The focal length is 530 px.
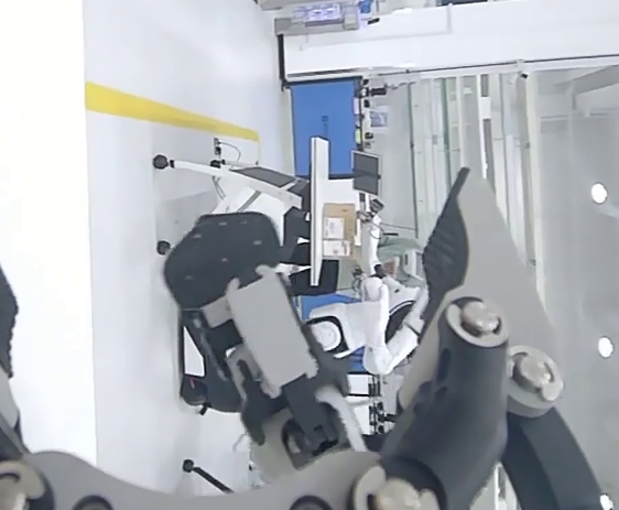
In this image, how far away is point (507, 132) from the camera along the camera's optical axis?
331.30 inches

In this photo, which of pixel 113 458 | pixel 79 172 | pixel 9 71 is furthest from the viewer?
pixel 113 458

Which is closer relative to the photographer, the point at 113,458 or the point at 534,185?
the point at 113,458

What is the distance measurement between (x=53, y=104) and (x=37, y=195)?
0.295ft

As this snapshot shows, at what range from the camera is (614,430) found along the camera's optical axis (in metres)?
7.809

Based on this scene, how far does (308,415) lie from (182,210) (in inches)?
105.62

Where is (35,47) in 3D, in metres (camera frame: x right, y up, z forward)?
(-0.236, 0.178, 0.405)

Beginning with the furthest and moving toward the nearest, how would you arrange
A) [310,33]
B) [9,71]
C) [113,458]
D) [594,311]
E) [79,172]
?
1. [594,311]
2. [310,33]
3. [113,458]
4. [79,172]
5. [9,71]

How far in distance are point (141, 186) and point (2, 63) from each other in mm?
2021

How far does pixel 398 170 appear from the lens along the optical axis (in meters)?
8.759

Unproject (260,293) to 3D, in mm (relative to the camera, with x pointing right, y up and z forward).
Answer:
(-20, -16, 230)

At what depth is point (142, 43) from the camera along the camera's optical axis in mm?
2211

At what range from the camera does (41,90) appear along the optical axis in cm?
41.7

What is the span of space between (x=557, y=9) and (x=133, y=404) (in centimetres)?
610.8

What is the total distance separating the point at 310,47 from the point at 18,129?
6.357 metres

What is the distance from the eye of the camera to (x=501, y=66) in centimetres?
636.5

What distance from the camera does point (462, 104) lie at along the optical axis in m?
8.567

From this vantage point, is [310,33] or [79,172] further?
[310,33]

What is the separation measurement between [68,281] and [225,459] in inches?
131.06

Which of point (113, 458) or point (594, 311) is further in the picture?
point (594, 311)

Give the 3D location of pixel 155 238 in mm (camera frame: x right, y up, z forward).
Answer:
(-722, 68, 2478)

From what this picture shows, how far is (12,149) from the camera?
0.381m

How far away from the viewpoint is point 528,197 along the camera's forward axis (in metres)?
8.601
